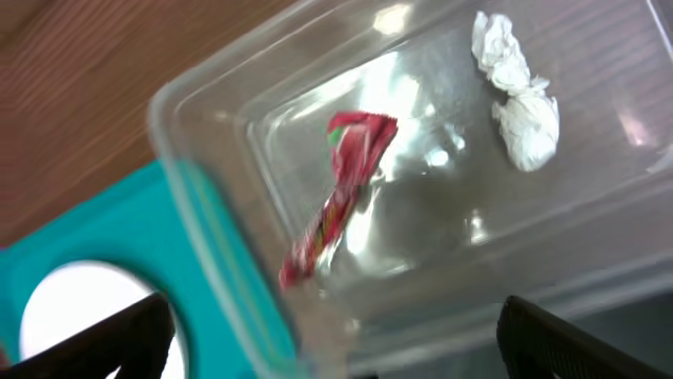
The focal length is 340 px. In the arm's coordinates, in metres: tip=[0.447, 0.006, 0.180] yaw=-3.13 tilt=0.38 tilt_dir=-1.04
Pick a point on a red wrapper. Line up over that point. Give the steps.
Red wrapper: at (361, 132)
Going straight down, the gripper lands at: (378, 209)
Gap right in the picture: about -0.012 m
Gap up in the picture: about 0.060 m
Picture right, in the arm's axes = (cos(yaw), sin(yaw)) = (cos(-3.13), sin(-3.13)) = (-1.000, -0.012)
Picture up, in the arm's axes = (-sin(yaw), cos(yaw)) = (0.012, -1.000)
Move = gap right * picture right + gap up * picture up = -0.012 * (-1.000, -0.012) + 0.060 * (0.012, -1.000) = (0.013, -0.060) m
New position = tip + move = (0.447, 0.006) + (0.013, -0.060) = (0.460, -0.054) m
Distance to move = sqrt(0.013^2 + (-0.060)^2) = 0.061 m
Lined up before moving (within 0.02 m)? 0.061 >= 0.02, so no
